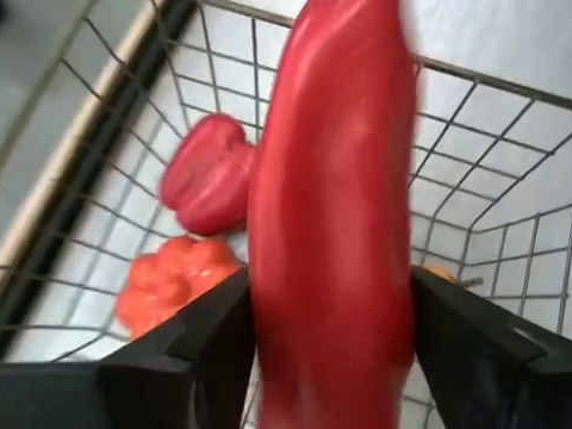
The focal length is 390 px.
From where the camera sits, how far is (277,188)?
0.281ft

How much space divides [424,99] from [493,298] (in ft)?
0.539

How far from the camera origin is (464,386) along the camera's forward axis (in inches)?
2.85

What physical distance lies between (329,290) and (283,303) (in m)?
0.011

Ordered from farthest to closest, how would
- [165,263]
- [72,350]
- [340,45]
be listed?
[72,350] → [165,263] → [340,45]

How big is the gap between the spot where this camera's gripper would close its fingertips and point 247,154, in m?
0.146

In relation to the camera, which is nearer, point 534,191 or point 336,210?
point 336,210

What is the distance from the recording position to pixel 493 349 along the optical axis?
0.062 m

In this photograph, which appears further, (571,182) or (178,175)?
(571,182)

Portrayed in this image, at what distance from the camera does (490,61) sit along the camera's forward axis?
322mm

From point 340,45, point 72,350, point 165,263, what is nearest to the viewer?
point 340,45

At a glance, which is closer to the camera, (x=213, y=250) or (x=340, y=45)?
(x=340, y=45)

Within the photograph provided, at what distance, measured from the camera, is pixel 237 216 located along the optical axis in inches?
9.59

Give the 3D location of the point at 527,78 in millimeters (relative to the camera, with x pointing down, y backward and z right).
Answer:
(-115, -318, 203)

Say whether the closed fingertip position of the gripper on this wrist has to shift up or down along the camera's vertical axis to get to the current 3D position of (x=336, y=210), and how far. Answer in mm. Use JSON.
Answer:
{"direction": "up", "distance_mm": 21}

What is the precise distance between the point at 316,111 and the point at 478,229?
245 mm

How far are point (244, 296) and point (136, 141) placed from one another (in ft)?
0.851

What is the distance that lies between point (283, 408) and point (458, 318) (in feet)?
0.157

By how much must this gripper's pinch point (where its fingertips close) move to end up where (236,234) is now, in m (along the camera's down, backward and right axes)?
(-0.006, -0.174, -0.049)

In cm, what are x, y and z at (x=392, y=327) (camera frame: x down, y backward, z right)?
(2.6, -8.8, 2.5)

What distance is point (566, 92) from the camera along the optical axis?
0.314m

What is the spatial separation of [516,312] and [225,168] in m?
0.225

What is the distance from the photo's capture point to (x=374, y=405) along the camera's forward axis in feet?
0.296

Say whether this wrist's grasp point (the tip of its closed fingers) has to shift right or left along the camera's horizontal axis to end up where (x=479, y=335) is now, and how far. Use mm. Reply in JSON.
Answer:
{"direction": "right", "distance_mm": 21}

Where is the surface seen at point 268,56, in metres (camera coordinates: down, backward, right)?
(-0.134, -0.328, -0.015)

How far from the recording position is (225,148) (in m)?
0.241

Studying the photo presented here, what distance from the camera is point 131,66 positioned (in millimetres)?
318
